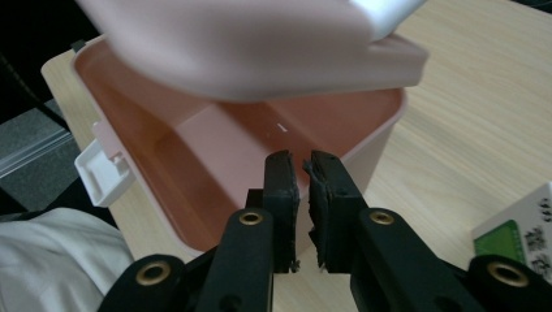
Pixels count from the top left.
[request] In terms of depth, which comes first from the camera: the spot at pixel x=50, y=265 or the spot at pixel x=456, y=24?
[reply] the spot at pixel x=50, y=265
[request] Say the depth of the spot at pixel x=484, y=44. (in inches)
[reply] 14.6 inches
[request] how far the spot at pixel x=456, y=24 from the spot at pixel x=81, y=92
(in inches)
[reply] 21.2 inches
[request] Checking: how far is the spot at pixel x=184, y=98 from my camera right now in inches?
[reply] 12.6 inches
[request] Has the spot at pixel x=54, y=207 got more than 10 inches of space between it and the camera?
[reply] yes
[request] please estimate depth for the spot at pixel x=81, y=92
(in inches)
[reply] 15.5 inches
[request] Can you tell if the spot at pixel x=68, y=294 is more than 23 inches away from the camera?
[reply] no
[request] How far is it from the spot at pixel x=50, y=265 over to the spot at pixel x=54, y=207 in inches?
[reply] 6.4 inches
